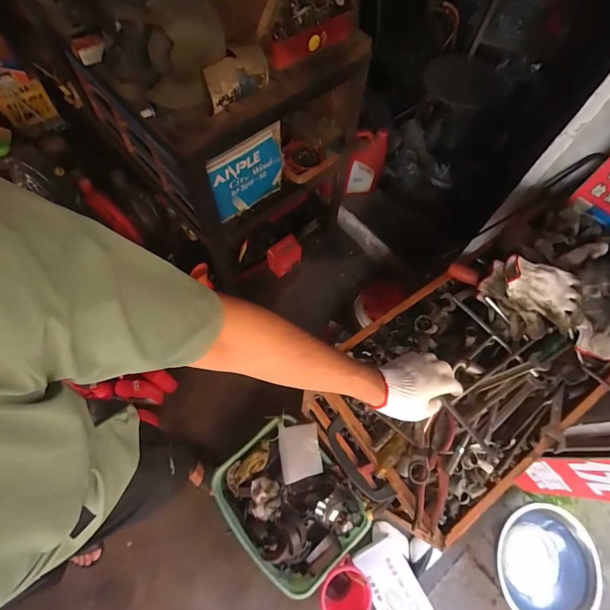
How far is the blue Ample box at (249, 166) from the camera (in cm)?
103.3
